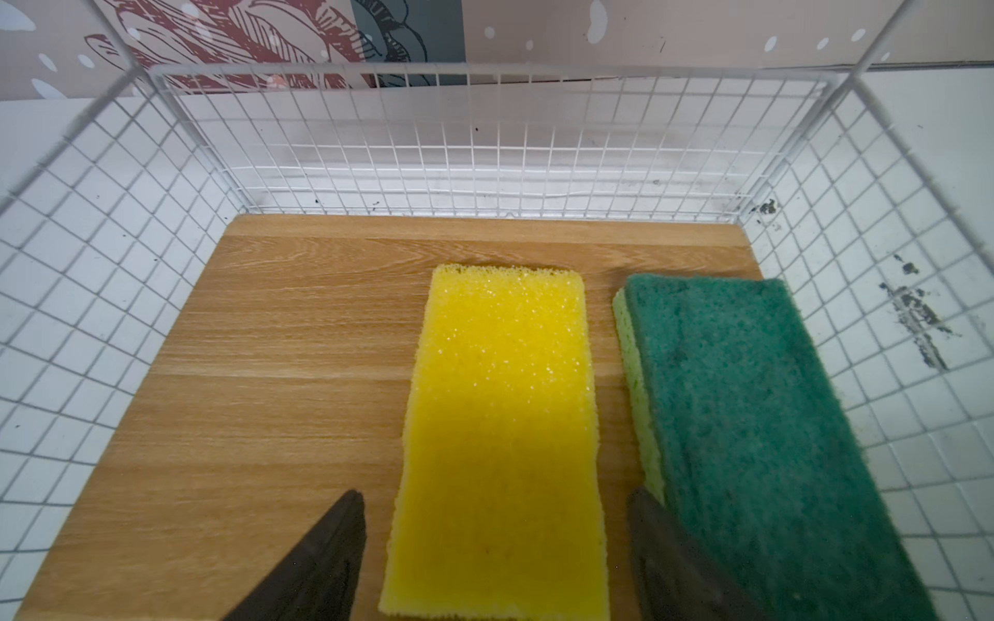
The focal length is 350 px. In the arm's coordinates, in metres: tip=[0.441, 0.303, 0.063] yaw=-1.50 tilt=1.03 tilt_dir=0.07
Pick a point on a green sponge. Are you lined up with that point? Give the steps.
Green sponge: at (747, 441)
Spot straight below the gripper: (492, 509)
Error right in the image ≈ 0.087 m
Error up in the image ≈ 0.018 m
Image right, in the arm's axes = (cos(yaw), sin(yaw)) = (cos(-1.50), sin(-1.50)) = (0.071, -0.997)
Image up, in the arm's axes = (-sin(yaw), cos(yaw)) = (0.997, 0.071)
Move = error right × image right + error up × image up = 0.087 × (0.071, -0.997) + 0.018 × (0.997, 0.071) = (0.024, -0.085) m
New position = tip + move = (0.441, 0.303) + (0.024, -0.085) = (0.465, 0.218) m
Distance to move = √(0.024² + (-0.085)²) = 0.088 m
Lined up (within 0.02 m)? 0.088 ≥ 0.02, so no
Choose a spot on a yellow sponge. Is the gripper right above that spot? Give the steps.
Yellow sponge: at (495, 548)
Spot straight below the gripper: (492, 509)
Error right in the image ≈ 0.000 m
Error up in the image ≈ -0.010 m
Image right, in the arm's axes = (cos(yaw), sin(yaw)) = (cos(-1.50), sin(-1.50)) = (0.071, -0.997)
Image up, in the arm's axes = (-sin(yaw), cos(yaw)) = (0.997, 0.071)
Move = error right × image right + error up × image up = 0.000 × (0.071, -0.997) + (-0.010) × (0.997, 0.071) = (-0.010, -0.001) m
New position = tip + move = (0.441, 0.303) + (-0.010, -0.001) = (0.431, 0.302) m
Distance to move = √((-0.010)² + (-0.001)²) = 0.010 m
Lined up (within 0.02 m)? 0.010 < 0.02, so yes
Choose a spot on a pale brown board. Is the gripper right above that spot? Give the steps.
Pale brown board: at (264, 421)
Spot straight below the gripper: (492, 509)
Error right in the image ≈ -0.093 m
Error up in the image ≈ 0.032 m
Image right, in the arm's axes = (cos(yaw), sin(yaw)) = (cos(-1.50), sin(-1.50)) = (0.071, -0.997)
Image up, in the arm's axes = (-sin(yaw), cos(yaw)) = (0.997, 0.071)
Move = error right × image right + error up × image up = -0.093 × (0.071, -0.997) + 0.032 × (0.997, 0.071) = (0.025, 0.095) m
New position = tip + move = (0.441, 0.303) + (0.025, 0.095) = (0.466, 0.398) m
Distance to move = √(0.025² + 0.095²) = 0.098 m
Lined up (within 0.02 m)? 0.098 ≥ 0.02, so no
